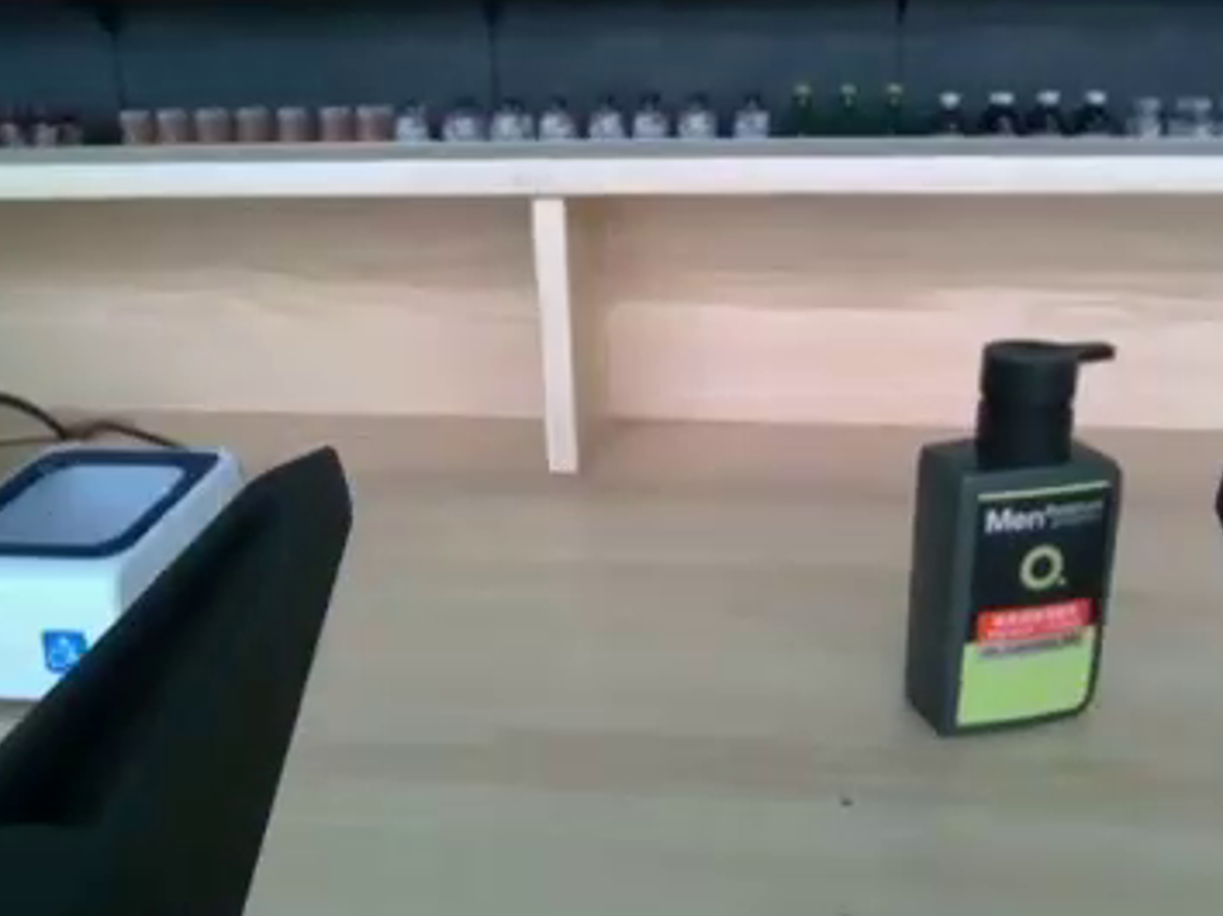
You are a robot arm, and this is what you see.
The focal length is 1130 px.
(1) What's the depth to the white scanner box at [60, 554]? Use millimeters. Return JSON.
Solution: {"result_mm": 394}
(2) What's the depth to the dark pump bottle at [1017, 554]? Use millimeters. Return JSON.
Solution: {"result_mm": 357}
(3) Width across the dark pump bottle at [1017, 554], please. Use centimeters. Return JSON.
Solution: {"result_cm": 6.5}
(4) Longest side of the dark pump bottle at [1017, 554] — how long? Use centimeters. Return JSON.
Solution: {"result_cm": 12.7}
